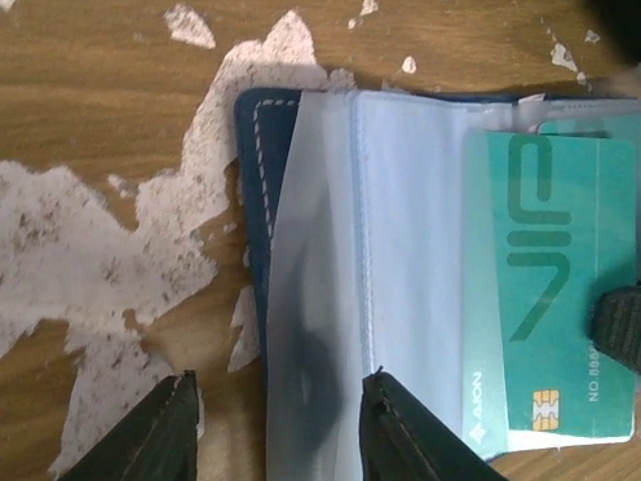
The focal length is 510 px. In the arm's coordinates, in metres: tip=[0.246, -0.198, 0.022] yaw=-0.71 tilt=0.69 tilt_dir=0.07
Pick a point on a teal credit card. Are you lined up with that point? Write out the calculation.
Teal credit card: at (551, 199)
Spot straight below the gripper: (251, 391)
Offset right in the picture ≈ 0.082 m
Offset up in the picture ≈ 0.041 m
Picture right, in the arm's axes = (cos(yaw), sin(yaw)) = (cos(-0.71), sin(-0.71)) = (0.758, -0.652)
Picture up, in the arm's axes = (-sin(yaw), cos(yaw)) = (0.652, 0.758)
Move = offset right × picture right + offset up × picture up = 0.082 × (0.758, -0.652) + 0.041 × (0.652, 0.758) = (0.089, -0.022) m
Goal = tip + move = (0.246, -0.198) + (0.089, -0.022) = (0.335, -0.220) m
Length of the move = √(0.089² + (-0.022)²) = 0.092 m
Lined up (within 0.02 m)? 0.092 ≥ 0.02, so no
